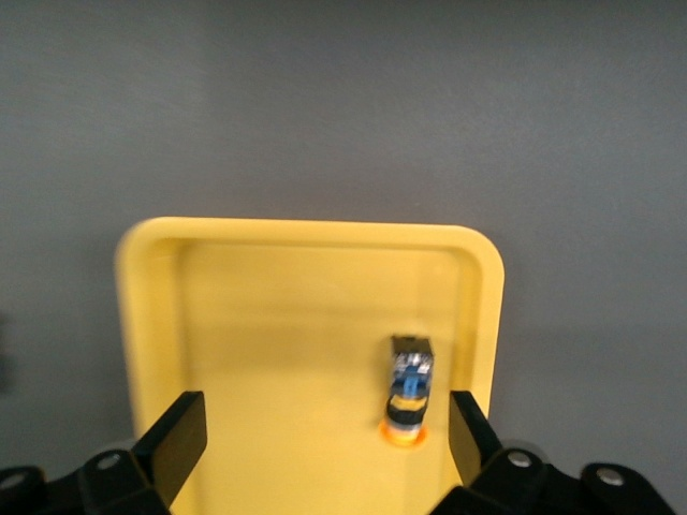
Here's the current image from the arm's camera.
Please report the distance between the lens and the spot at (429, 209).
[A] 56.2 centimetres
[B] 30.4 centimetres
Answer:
B
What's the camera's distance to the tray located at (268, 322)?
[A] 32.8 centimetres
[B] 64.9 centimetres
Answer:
A
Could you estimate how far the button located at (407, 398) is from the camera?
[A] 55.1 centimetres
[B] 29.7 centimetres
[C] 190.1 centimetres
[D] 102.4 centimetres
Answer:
B
